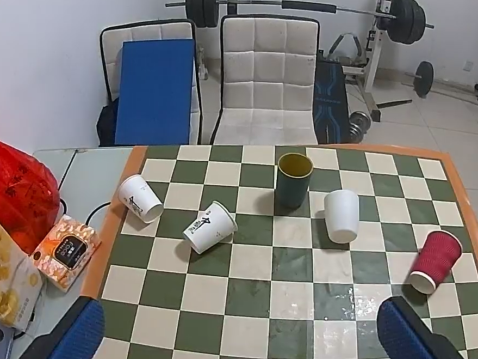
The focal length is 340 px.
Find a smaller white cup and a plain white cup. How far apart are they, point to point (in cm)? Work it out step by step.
Smaller white cup: pixel (216, 223), depth ≈ 61.6 cm
Plain white cup: pixel (340, 203), depth ≈ 63.4 cm
Gap in the image plane ≈ 24.2 cm
Depth gap = 63.4 - 61.6 = 1.8 cm
Straight-line distance = sqrt(gap in the image plane^2 + depth gap^2) = sqrt(24.2^2 + 1.8^2) = 24.3 cm
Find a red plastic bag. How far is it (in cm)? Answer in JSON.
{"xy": [17, 188], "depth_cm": 57.9}
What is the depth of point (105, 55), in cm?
121.1
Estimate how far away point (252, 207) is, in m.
0.71
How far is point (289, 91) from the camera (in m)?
1.36
